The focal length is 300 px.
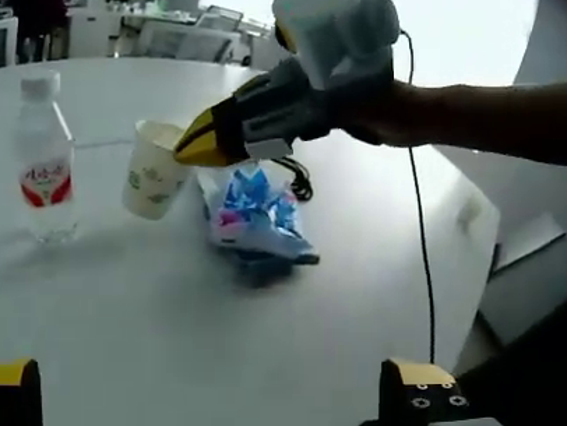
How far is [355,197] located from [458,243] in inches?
10.95

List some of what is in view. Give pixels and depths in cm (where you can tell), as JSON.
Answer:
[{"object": "clear water bottle", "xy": [48, 161]}, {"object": "crumpled blue packet", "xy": [259, 218], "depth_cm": 31.8}, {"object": "paper cup", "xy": [152, 169], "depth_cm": 25.5}]

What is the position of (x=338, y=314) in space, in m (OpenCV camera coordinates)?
(0.066, 0.115, 0.323)

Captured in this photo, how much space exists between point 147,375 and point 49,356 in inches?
3.55

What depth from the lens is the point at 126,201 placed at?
280mm

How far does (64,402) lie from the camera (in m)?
0.15

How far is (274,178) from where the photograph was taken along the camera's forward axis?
1.550 ft

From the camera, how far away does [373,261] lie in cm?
41.3

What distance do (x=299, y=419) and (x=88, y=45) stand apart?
136.90 inches

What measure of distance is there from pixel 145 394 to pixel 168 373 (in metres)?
0.03

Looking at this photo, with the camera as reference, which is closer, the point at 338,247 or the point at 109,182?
the point at 109,182

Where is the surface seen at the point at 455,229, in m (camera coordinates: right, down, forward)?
(0.407, 0.034, 0.608)

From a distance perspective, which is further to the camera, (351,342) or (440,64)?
(440,64)

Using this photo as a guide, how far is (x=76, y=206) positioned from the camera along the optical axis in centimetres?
29.4

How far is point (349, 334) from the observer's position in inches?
12.18

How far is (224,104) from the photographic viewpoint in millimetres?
240

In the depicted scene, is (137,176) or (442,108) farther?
(137,176)

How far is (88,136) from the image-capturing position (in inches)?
15.51
